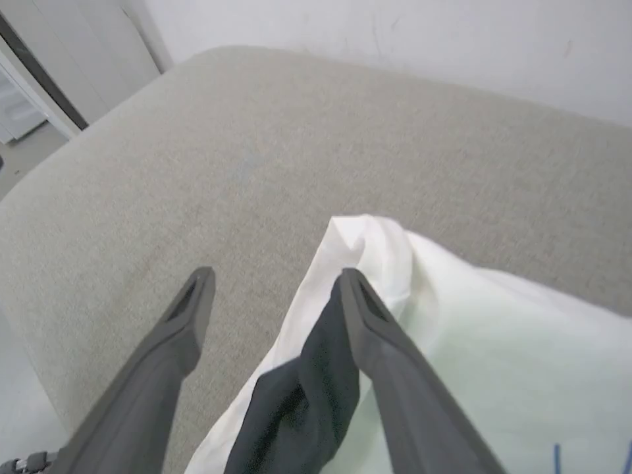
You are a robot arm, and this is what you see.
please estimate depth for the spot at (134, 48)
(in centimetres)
98.2 centimetres.
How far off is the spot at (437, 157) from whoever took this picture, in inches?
11.3 inches.
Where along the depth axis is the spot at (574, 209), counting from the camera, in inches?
9.5 inches.
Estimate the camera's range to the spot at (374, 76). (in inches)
15.4 inches.
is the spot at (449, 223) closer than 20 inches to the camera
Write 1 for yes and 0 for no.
1
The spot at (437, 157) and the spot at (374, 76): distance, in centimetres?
16.6 centimetres.
